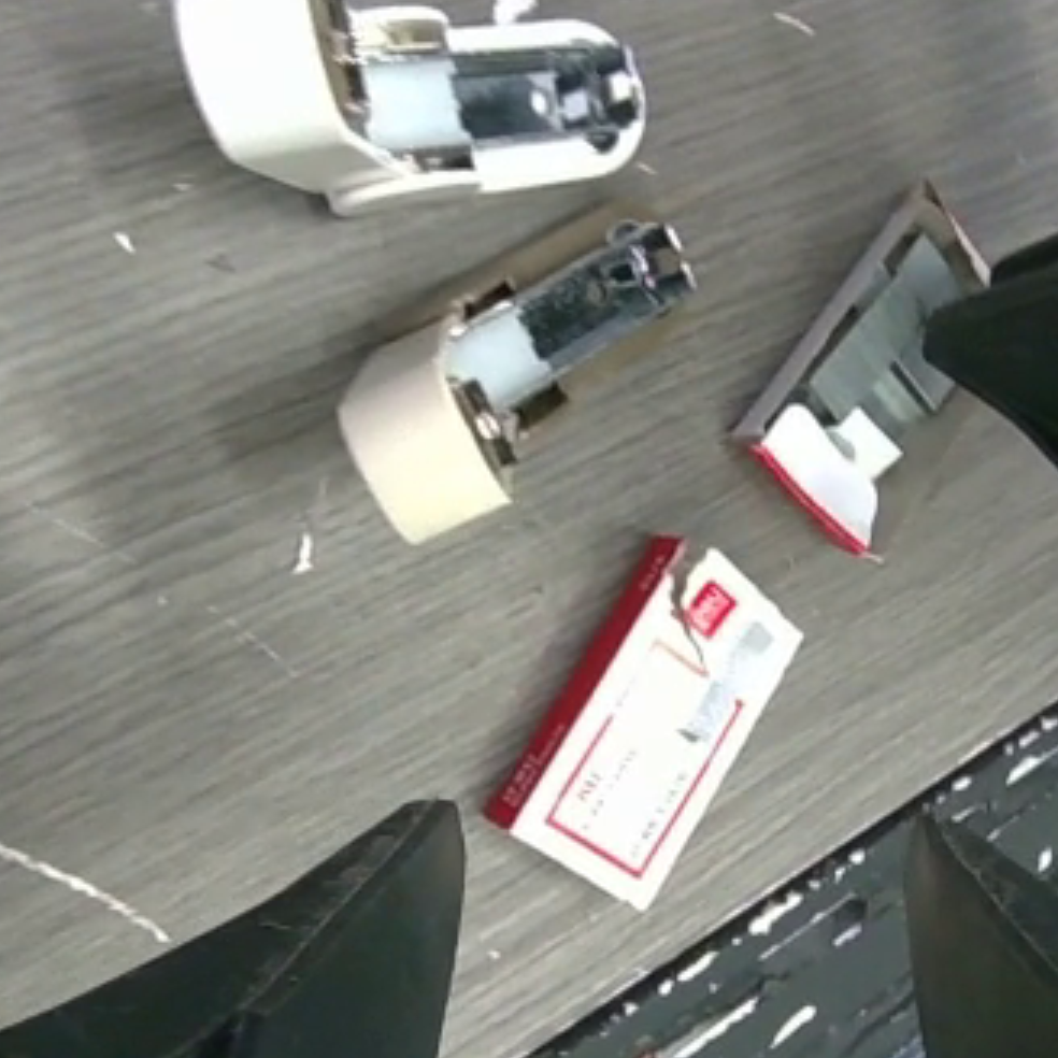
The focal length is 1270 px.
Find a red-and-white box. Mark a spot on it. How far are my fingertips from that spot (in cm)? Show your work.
Where the fingertips would meet: pixel (678, 836), depth ≈ 14.9 cm
Red-and-white box: pixel (627, 759), depth ≈ 25.1 cm
Forward = object depth - fingertip depth = 25.1 - 14.9 = 10.2 cm
Right of the fingertips ≈ -1.2 cm
Down from the fingertips ≈ -0.4 cm
Distance = sqrt(forward^2 + right^2 + down^2) = sqrt(10.2^2 + (-1.2)^2 + (-0.4)^2) = 10.3 cm
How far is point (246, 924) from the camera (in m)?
0.104
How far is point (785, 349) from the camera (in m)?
0.275
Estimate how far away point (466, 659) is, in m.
0.246
